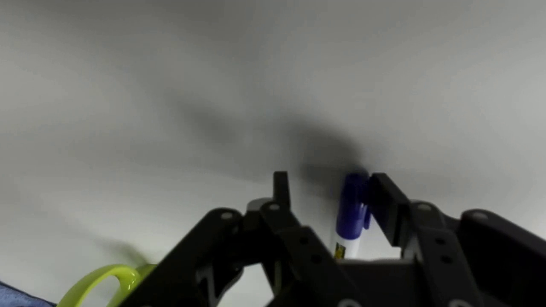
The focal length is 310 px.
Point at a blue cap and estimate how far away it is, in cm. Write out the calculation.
Position in the image: (353, 213)
Endpoints: (350, 239), (360, 174)
Size in the image = √((360 − 350)² + (239 − 174)²) = 66 px
Physical size ≈ 3.8 cm
Depth = focal length × physical size / size in the image = 310 × 3.8 / 66 = 17.8 cm
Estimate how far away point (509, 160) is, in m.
0.17
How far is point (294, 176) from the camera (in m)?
0.19
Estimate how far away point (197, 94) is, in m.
0.17
